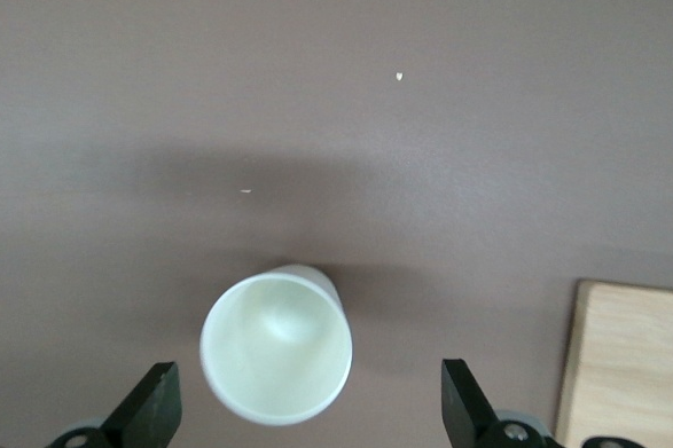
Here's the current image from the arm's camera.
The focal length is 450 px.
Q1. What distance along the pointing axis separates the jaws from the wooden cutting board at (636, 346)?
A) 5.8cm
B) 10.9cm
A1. B)

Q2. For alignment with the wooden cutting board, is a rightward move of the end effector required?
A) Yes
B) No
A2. A)

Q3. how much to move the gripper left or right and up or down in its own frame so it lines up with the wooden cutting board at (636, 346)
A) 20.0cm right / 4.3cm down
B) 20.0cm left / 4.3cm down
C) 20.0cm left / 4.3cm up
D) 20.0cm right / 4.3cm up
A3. A)

